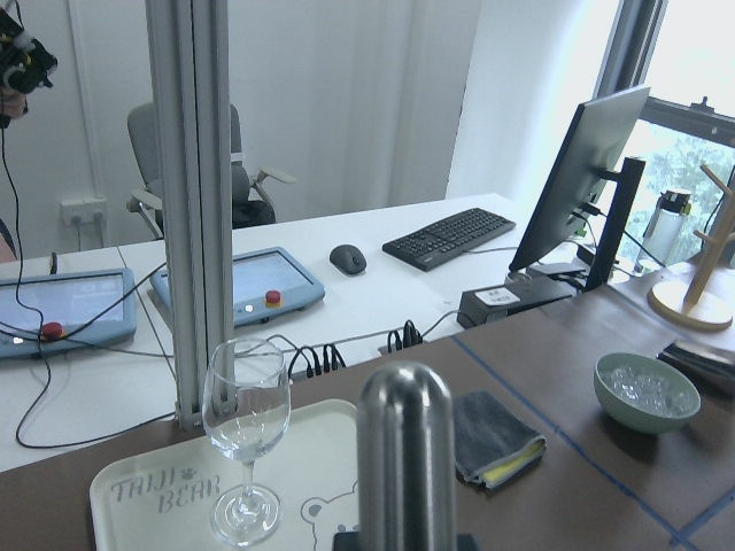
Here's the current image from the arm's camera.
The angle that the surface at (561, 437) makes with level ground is 0°.
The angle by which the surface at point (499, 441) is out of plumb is 88°.
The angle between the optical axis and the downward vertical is 60°.
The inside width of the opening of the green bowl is 126 millimetres.
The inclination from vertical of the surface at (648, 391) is 81°.
